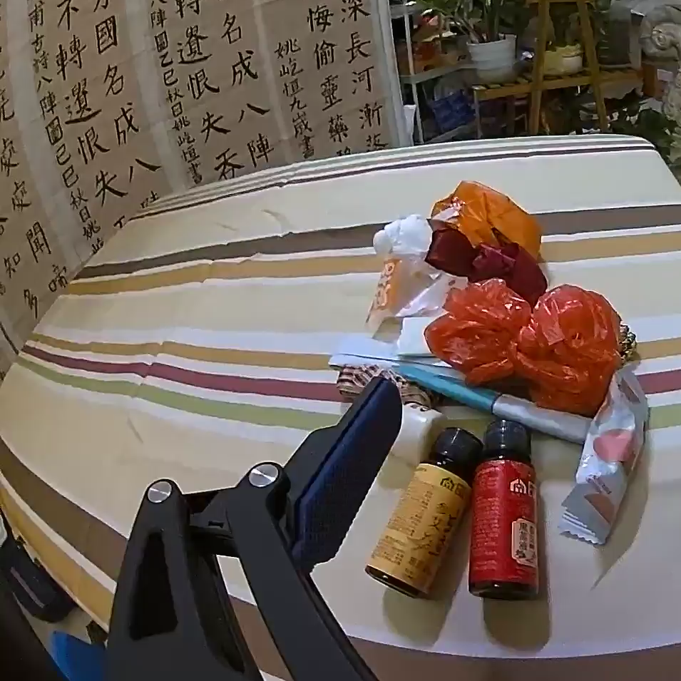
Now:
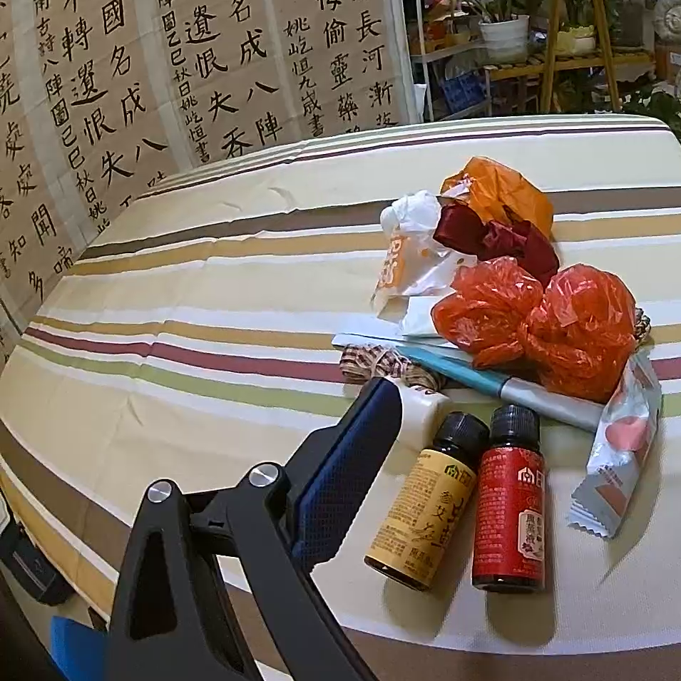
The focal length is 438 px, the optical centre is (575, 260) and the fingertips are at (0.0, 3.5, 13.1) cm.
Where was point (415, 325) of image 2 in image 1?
[409, 345]
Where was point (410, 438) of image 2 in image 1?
[406, 453]
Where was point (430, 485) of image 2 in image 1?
[427, 497]
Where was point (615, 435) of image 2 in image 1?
[602, 446]
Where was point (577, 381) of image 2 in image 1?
[566, 396]
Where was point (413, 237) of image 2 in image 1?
[406, 259]
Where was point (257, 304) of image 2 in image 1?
[255, 326]
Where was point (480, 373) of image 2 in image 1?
[473, 390]
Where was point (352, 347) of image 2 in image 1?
[349, 367]
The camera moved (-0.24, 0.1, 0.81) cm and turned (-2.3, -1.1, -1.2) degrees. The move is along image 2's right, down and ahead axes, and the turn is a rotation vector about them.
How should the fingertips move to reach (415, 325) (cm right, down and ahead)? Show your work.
Match in image 1: (409, 345)
Lens distortion: small
With the camera's turn undone = (409, 345) rotated by (2.3, 1.1, 1.2) degrees = (418, 323)
Shift in x = 418 - 415 = 3 px, too small to triangulate
Depth by eye: about 19.9 cm
Right of the camera: about -7.7 cm
Down from the camera: about 3.1 cm
Offset = (right, down, depth) - fingertips = (-7.7, 3.1, 19.9) - (0.0, 3.5, 13.1) = (-7.7, -0.4, 6.8) cm
Between the fingers? no
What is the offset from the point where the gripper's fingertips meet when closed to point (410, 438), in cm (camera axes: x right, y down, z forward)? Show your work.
Match in image 1: (406, 453)
Lens distortion: too large to triangulate
Depth by eye: about 15.1 cm
Right of the camera: about -6.4 cm
Down from the camera: about 6.9 cm
Offset = (right, down, depth) - fingertips = (-6.4, 6.9, 15.1) - (0.0, 3.5, 13.1) = (-6.4, 3.4, 2.0) cm
Between the fingers? no
